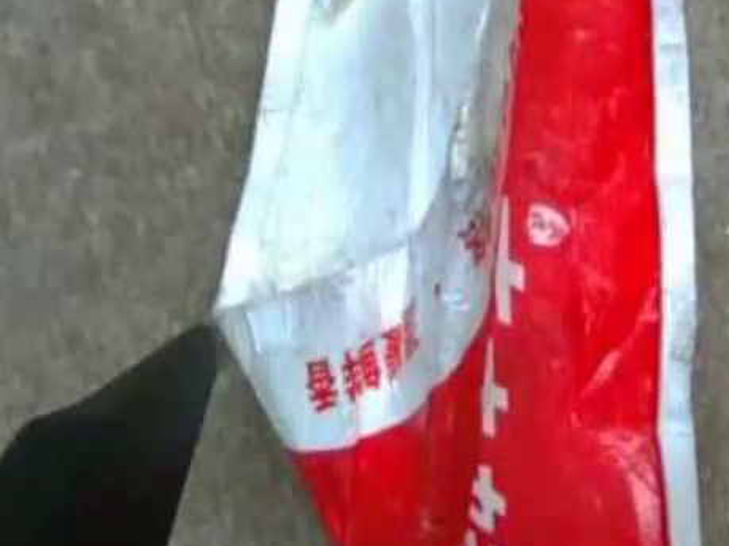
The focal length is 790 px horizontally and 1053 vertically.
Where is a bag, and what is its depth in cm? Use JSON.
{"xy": [455, 310], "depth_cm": 14.1}
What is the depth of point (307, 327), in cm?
14.1
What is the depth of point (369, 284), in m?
0.14
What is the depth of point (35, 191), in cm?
16.3
